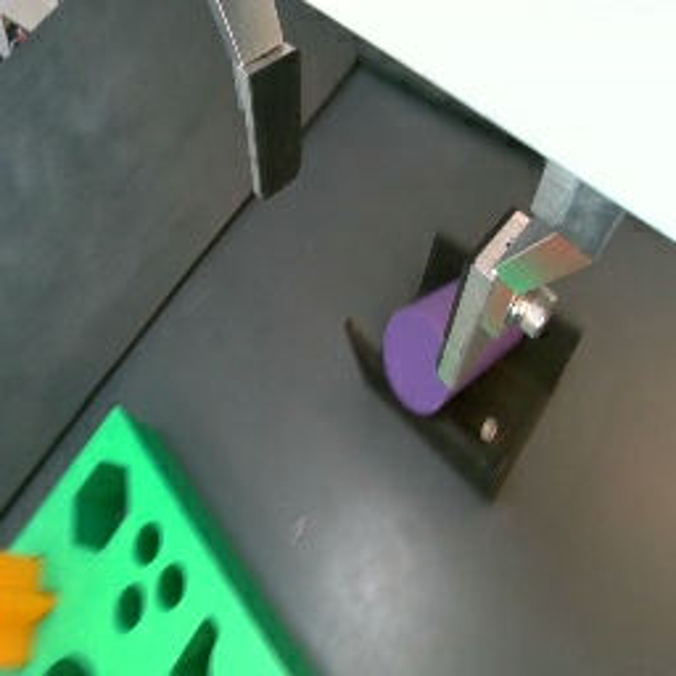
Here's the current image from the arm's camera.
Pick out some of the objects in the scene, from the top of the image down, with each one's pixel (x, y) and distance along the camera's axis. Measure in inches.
purple cylinder: [413, 344]; 9.7 in
black metal bracket: [487, 426]; 11.6 in
green shape sorter board: [143, 579]; 11.2 in

